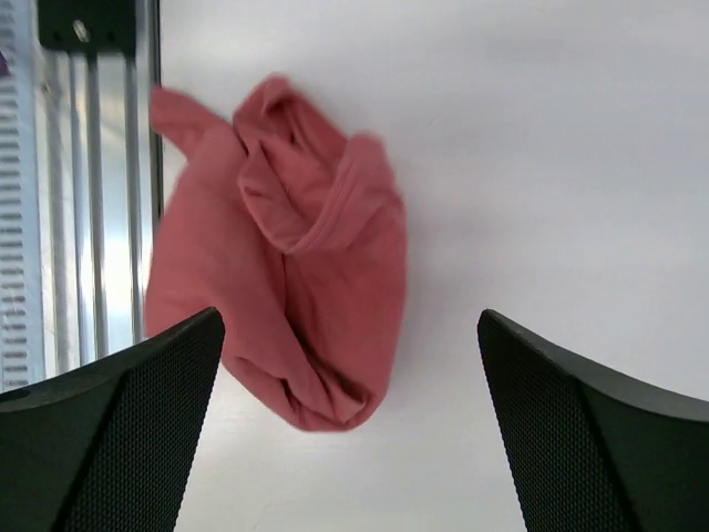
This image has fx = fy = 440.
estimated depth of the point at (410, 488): 361 millimeters
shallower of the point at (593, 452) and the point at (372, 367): the point at (593, 452)
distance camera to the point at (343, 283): 323 millimeters
